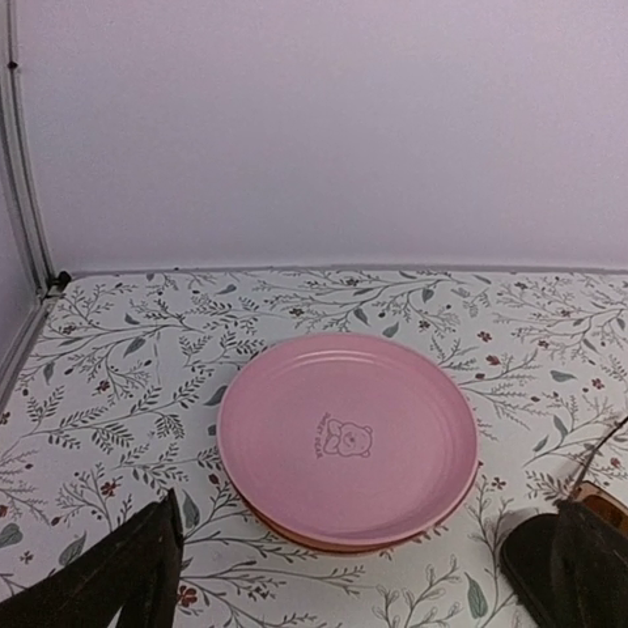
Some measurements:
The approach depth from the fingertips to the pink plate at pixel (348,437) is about 20.2 cm.
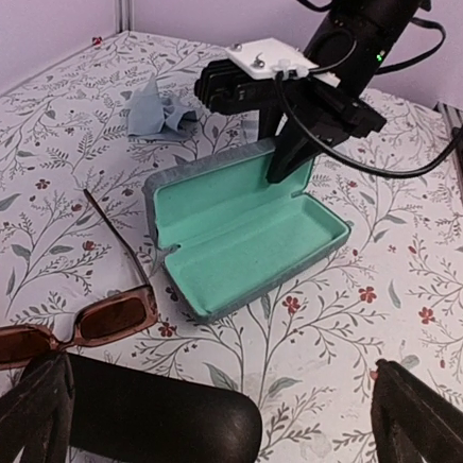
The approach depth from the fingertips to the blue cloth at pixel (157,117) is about 39.1 cm.
